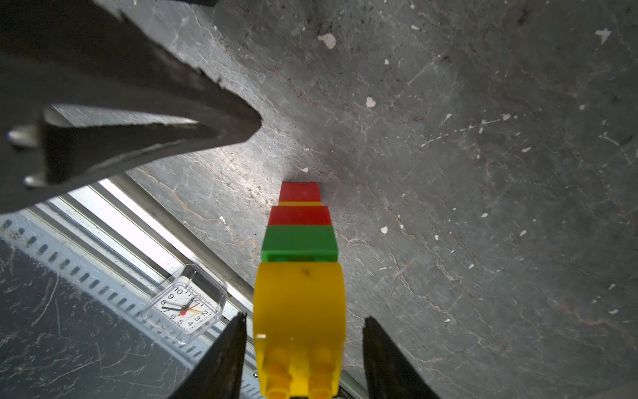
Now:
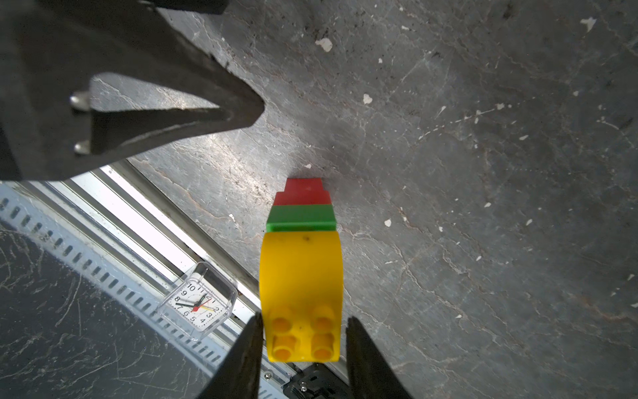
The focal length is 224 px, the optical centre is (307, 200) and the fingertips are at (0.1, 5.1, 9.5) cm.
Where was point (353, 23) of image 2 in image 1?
[359, 19]
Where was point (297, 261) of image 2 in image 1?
[295, 298]
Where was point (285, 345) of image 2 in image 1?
[280, 387]
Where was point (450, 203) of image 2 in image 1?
[448, 212]
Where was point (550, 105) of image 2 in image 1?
[555, 118]
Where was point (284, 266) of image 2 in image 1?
[281, 302]
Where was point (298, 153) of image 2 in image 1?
[295, 155]
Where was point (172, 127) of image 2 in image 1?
[153, 147]
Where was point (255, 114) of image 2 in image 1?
[251, 130]
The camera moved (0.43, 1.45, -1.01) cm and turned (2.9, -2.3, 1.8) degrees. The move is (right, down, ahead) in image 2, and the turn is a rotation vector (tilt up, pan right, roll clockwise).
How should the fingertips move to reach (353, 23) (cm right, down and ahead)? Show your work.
Match in image 1: (359, 19)
Lens distortion: small, but non-square pixels can throw off triangulation
Estimated depth ≈ 16.8 cm
Right of the camera ≈ 3.4 cm
Down from the camera ≈ -12.4 cm
From the fingertips = (right, down, depth) - fingertips = (3.4, -12.4, 16.8) - (0.1, 5.1, 9.5) = (3.3, -17.5, 7.3) cm
Between the fingers? no
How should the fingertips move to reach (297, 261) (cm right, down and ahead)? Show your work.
Match in image 1: (295, 298)
Lens distortion: small
Without the rotation = (295, 298) rotated by (-2.9, 2.3, -1.8) degrees = (307, 312)
Parallax in y = 312 - 261 = 51 px
Pixels from centre = 312 - 200 = 112 px
Depth = (focal length × move down - pixels from centre × move ahead) / parallax = (224 × 1.45 - 112 × (-1.01)) / 51 = (324.8 - (-113.12)) / 51 = 437.92 / 51 = 8.6 cm
Right of the camera = (x - centre x) × depth / focal length = (297 - 307) × 8.6 / 224 = -0.4 cm
Down from the camera = (y - centre y) × depth / focal length = (261 - 200) × 8.6 / 224 = 2.3 cm
From the fingertips = (right, down, depth) - fingertips = (-0.4, 2.3, 8.6) - (0.1, 5.1, 9.5) = (-0.5, -2.8, -0.9) cm
Between the fingers? no
